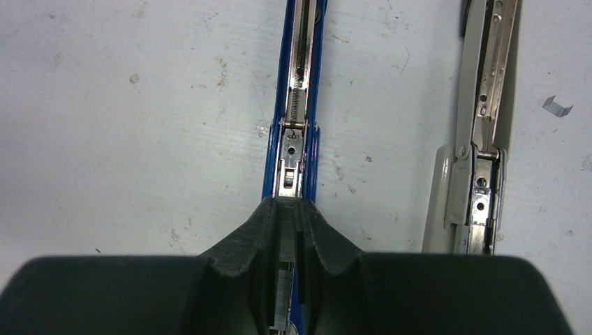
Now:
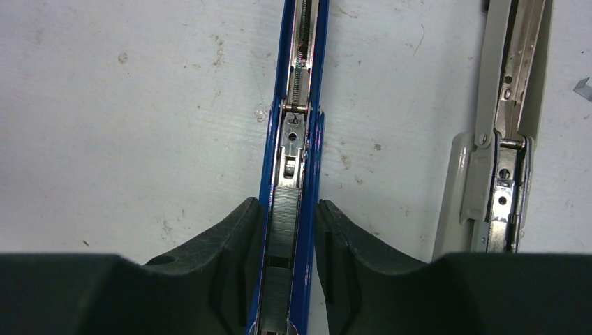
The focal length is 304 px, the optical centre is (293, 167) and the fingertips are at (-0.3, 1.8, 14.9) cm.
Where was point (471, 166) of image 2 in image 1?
[453, 175]
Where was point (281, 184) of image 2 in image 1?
[281, 194]
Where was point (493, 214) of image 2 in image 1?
[472, 219]
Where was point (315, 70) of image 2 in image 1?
[311, 91]
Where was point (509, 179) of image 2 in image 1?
[486, 187]
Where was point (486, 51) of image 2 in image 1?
[463, 73]
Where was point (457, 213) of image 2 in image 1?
[442, 219]
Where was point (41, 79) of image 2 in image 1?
[58, 99]
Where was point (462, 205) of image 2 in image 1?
[446, 211]
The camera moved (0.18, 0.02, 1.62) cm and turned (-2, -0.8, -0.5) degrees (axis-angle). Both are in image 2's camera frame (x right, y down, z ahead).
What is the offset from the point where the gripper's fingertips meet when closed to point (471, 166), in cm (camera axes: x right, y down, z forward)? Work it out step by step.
Same point in image 1: (453, 175)
Lens distortion: small
Without the rotation = (453, 175) rotated by (2, 0.8, 0.5) degrees = (458, 166)
Shift in x = 458 - 471 = -13 px
Pixels from centre = 458 - 293 = 165 px
Depth = (focal length · move right - pixels from centre · move ahead) / shift = (304 · 0.18 - 165 · 1.62) / (-13) = (54.72 - 267.3) / (-13) = -212.58 / (-13) = 16.4 cm
Right of the camera = (x - centre x) · depth / focal length = (471 - 293) · 16.4 / 304 = 9.6 cm
Down from the camera = (y - centre y) · depth / focal length = (166 - 167) · 16.4 / 304 = -0.1 cm
Offset = (right, down, depth) - fingertips = (9.6, -0.1, 16.4) - (-0.3, 1.8, 14.9) = (9.9, -1.9, 1.5) cm
Would the fingertips close on that exact spot? no
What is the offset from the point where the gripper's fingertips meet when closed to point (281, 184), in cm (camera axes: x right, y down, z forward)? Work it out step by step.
Same point in image 1: (281, 194)
Lens distortion: small
Without the rotation = (281, 194) rotated by (2, 0.8, 0.5) degrees = (285, 183)
Shift in x = 285 - 281 = 4 px, too small to triangulate
Depth ≈ 15.2 cm
Right of the camera = (x - centre x) · depth / focal length = (281 - 293) · 15.2 / 304 = -0.6 cm
Down from the camera = (y - centre y) · depth / focal length = (184 - 167) · 15.2 / 304 = 0.8 cm
Offset = (right, down, depth) - fingertips = (-0.6, 0.8, 15.2) - (-0.3, 1.8, 14.9) = (-0.3, -1.0, 0.3) cm
Would the fingertips close on that exact spot? maybe
